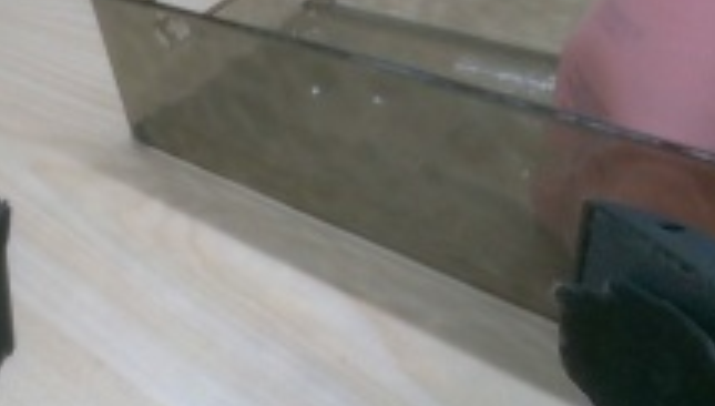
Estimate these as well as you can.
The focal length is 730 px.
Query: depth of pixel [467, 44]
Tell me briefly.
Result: Looking through the camera, pixel [467, 44] is about 36.0 centimeters away.
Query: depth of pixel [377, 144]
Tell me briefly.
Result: Looking through the camera, pixel [377, 144] is about 22.7 centimeters away.
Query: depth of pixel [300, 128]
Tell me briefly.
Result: Looking through the camera, pixel [300, 128] is about 24.3 centimeters away.
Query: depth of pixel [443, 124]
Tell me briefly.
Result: Looking through the camera, pixel [443, 124] is about 20.7 centimeters away.
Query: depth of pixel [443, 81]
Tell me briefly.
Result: Looking through the camera, pixel [443, 81] is about 20.0 centimeters away.
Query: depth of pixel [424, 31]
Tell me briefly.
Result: Looking through the camera, pixel [424, 31] is about 37.3 centimeters away.
